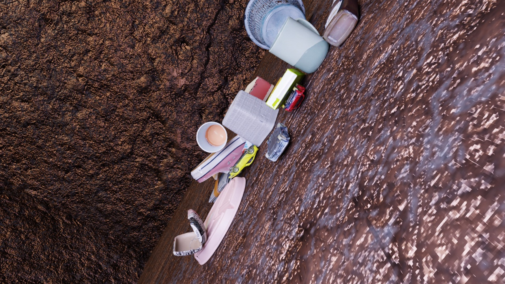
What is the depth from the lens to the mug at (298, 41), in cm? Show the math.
Edges: (278, 33), (323, 60)
Real size parallel to the image plane ~ 11.3 cm
Size in pixels = sqrt((323 - 278)**2 + (60 - 33)**2) = 52 px
Focal length ~ 360 px
Distance from the camera = focal length * real size / size in pixels = 360 * 11.3 / 52 = 78.2 cm
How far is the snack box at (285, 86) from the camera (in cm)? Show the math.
Edges: (297, 69), (270, 107)
Real size parallel to the image plane ~ 10.3 cm
Size in pixels = sqrt((297 - 270)**2 + (107 - 69)**2) = 47 px
Distance from the camera = focal length * real size / size in pixels = 360 * 10.3 / 47 = 78.9 cm
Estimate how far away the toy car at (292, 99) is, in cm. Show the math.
Edges: (303, 86), (287, 111)
Real size parallel to the image plane ~ 6.0 cm
Size in pixels = sqrt((303 - 287)**2 + (111 - 86)**2) = 30 px
Distance from the camera = focal length * real size / size in pixels = 360 * 6.0 / 30 = 72.0 cm
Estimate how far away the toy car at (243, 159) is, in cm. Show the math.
Edges: (256, 145), (230, 178)
Real size parallel to the image plane ~ 10.6 cm
Size in pixels = sqrt((256 - 230)**2 + (178 - 145)**2) = 42 px
Distance from the camera = focal length * real size / size in pixels = 360 * 10.6 / 42 = 90.9 cm
